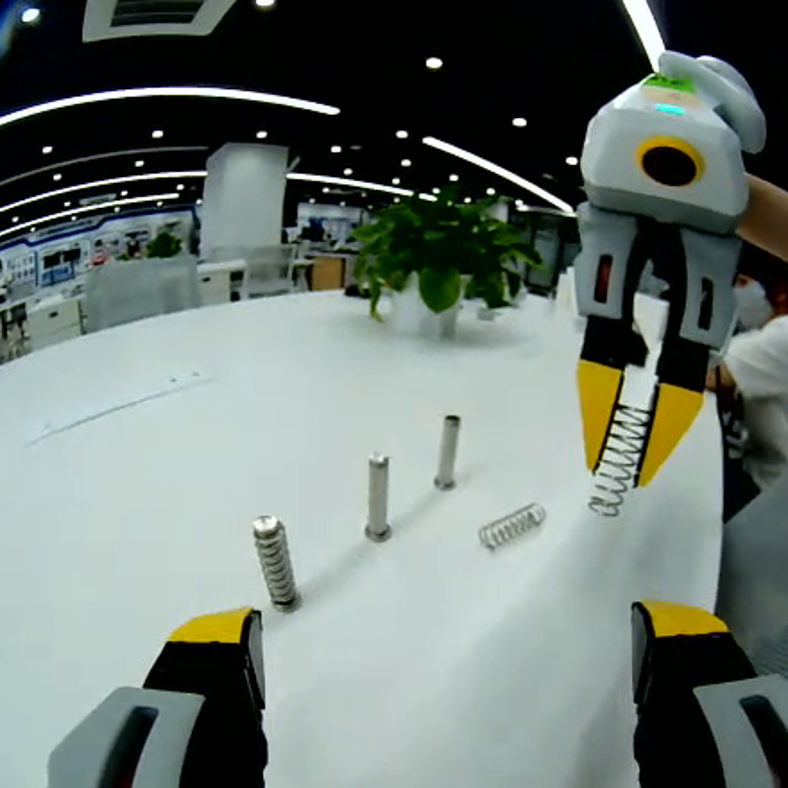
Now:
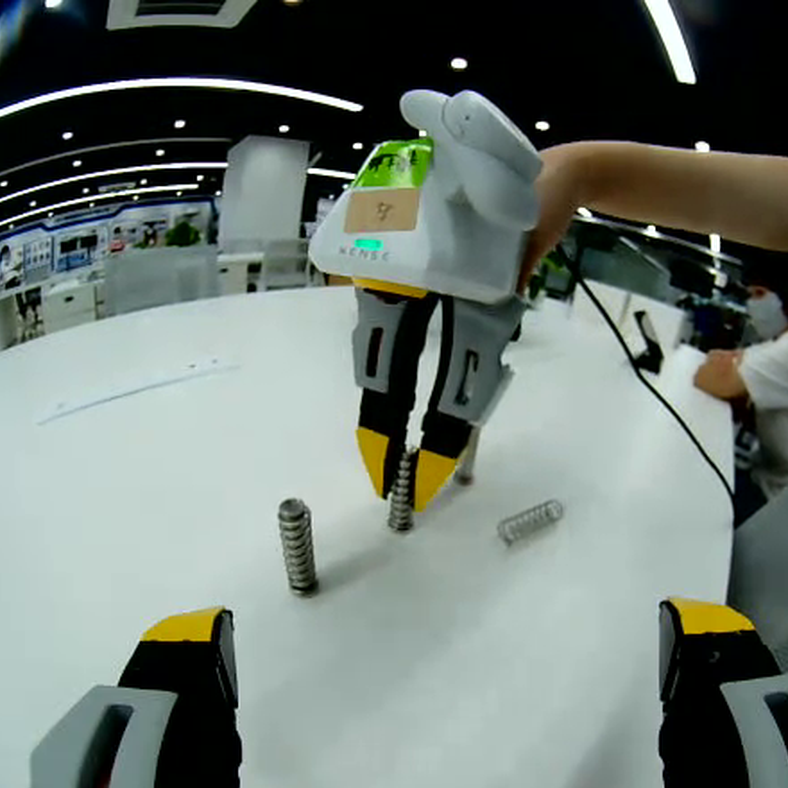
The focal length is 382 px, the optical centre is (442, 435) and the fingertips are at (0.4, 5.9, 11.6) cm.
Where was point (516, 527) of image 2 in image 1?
[498, 532]
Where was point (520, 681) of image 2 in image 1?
[505, 688]
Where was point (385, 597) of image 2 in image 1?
[368, 608]
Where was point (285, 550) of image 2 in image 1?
[263, 567]
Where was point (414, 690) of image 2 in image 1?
[399, 700]
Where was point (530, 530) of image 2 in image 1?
[512, 534]
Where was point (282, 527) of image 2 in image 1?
[258, 545]
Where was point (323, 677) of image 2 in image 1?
[308, 690]
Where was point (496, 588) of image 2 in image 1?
[480, 595]
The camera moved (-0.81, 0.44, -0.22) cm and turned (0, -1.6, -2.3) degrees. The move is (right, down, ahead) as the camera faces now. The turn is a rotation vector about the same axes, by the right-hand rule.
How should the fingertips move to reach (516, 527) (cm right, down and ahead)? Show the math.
Match in image 1: (498, 532)
Lens distortion: too large to triangulate
Depth by eye ≈ 24.6 cm
Right of the camera ≈ 5.0 cm
Down from the camera ≈ 6.1 cm
From the fingertips = (right, down, depth) - fingertips = (5.0, 6.1, 24.6) - (0.4, 5.9, 11.6) = (4.6, 0.2, 13.0) cm
Would closing now pinch that exact spot? no
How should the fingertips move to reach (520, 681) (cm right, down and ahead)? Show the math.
Match in image 1: (505, 688)
Lens distortion: too large to triangulate
Depth by eye ≈ 15.4 cm
Right of the camera ≈ 3.8 cm
Down from the camera ≈ 11.9 cm
From the fingertips = (right, down, depth) - fingertips = (3.8, 11.9, 15.4) - (0.4, 5.9, 11.6) = (3.4, 6.0, 3.8) cm
Would closing now pinch that exact spot? no
